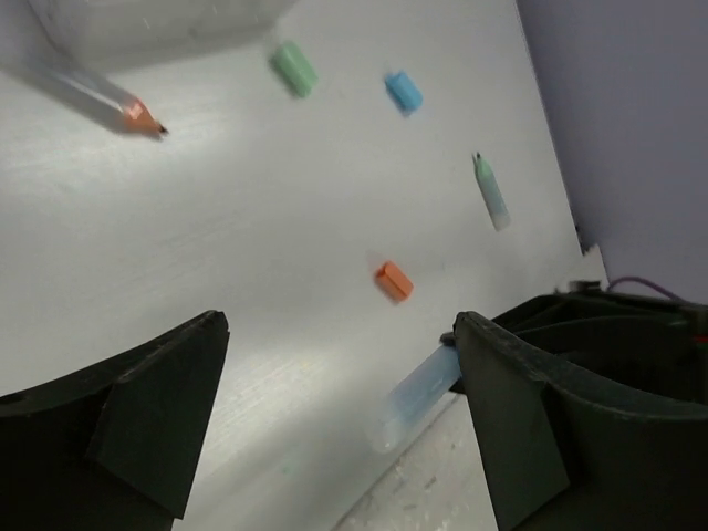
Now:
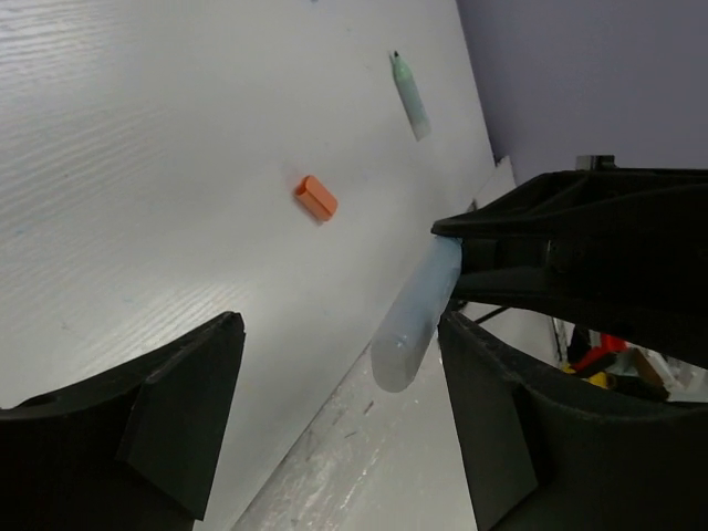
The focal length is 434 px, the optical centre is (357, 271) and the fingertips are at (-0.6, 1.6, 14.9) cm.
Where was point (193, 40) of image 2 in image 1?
[301, 153]
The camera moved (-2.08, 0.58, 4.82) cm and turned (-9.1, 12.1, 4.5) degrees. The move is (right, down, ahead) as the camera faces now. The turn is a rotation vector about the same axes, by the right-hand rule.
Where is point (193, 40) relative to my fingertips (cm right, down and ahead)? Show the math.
Match in image 1: (301, 153)
Lens distortion: small, but the shift is too small to rely on once the turn is undone
Depth ≈ 29.7 cm
Right of the camera ≈ -11.4 cm
Down from the camera ≈ -16.0 cm
Offset = (right, down, depth) − fingertips = (-11.4, -16.0, 29.7) − (-0.6, 1.6, 14.9) = (-10.8, -17.6, 14.8) cm
Between the fingers? no
